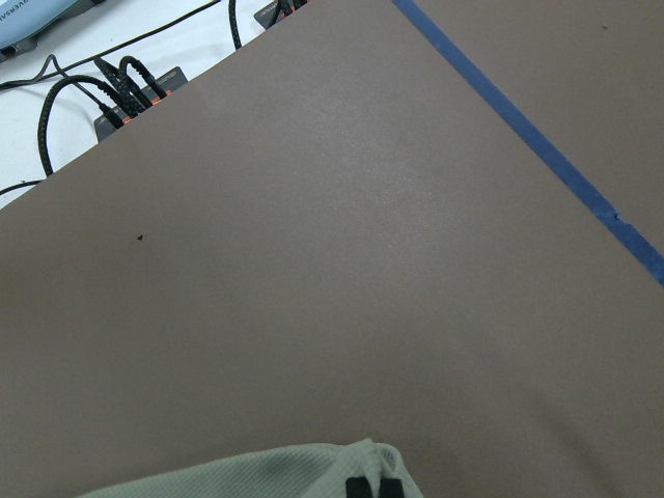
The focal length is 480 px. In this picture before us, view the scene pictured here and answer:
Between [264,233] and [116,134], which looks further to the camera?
[116,134]

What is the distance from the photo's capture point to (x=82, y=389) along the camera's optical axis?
262mm

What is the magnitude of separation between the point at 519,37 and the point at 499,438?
222mm

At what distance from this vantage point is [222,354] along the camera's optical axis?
0.829ft

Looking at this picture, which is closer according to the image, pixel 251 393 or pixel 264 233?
pixel 251 393

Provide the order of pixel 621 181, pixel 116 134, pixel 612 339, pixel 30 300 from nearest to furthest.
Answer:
1. pixel 612 339
2. pixel 621 181
3. pixel 30 300
4. pixel 116 134

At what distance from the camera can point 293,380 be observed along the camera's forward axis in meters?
0.241

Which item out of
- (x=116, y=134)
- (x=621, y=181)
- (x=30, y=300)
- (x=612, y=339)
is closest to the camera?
(x=612, y=339)

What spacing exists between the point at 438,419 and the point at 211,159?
0.642ft

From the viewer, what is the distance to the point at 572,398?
21.8 centimetres

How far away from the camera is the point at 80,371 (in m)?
0.265

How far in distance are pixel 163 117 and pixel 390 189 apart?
157 millimetres

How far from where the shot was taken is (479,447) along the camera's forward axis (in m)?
0.218

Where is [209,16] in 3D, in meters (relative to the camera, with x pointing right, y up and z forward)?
(-0.119, 0.221, 0.458)

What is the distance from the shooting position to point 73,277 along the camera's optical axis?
28.5 centimetres

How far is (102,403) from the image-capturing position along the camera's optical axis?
257 millimetres

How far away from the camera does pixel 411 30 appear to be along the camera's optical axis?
297 mm

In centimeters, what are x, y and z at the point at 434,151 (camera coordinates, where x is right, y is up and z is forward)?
(5.6, 5.3, 26.9)

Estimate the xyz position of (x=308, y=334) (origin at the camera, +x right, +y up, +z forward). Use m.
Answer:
(-0.013, -0.045, 0.247)

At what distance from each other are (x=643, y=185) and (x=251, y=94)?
0.227 metres

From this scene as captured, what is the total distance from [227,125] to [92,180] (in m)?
0.094

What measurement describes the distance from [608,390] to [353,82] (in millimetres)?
214

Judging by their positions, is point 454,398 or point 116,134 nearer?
point 454,398
